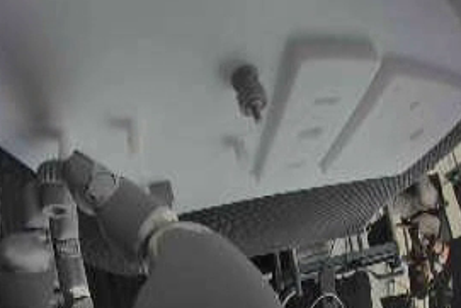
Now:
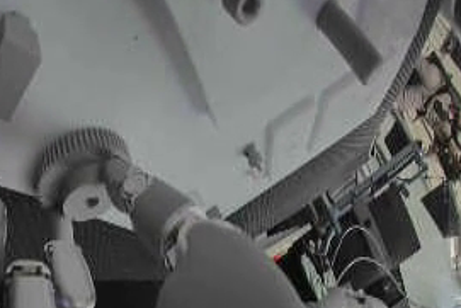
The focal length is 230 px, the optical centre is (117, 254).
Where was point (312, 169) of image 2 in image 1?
[307, 206]
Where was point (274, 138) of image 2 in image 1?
[296, 78]
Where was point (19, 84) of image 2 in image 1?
moved
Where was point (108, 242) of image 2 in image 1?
out of view
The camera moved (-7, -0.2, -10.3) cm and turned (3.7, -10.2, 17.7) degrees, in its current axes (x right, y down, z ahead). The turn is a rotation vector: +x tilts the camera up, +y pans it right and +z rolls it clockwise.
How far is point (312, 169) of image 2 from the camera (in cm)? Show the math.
Match in image 1: (307, 206)
Lens distortion: too large to triangulate
Estimated depth ≈ 31.4 cm
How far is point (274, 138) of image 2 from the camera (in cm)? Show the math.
Match in image 1: (296, 78)
Lens distortion: too large to triangulate
Estimated depth ≈ 16.9 cm
